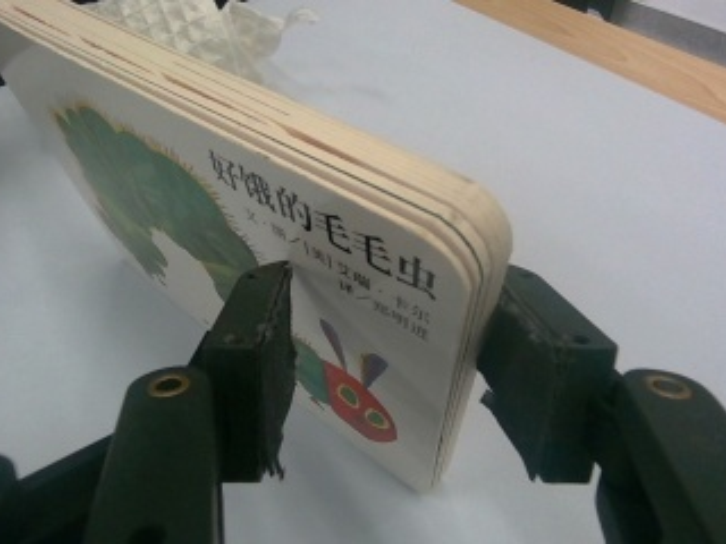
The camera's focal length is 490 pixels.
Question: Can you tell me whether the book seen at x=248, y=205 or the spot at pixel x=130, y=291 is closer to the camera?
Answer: the book seen at x=248, y=205

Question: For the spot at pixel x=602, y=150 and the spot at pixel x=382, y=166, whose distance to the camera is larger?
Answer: the spot at pixel x=602, y=150

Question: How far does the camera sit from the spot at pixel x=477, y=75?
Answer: 13.1 inches

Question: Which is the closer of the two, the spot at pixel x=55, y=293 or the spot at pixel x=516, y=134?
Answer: the spot at pixel x=55, y=293

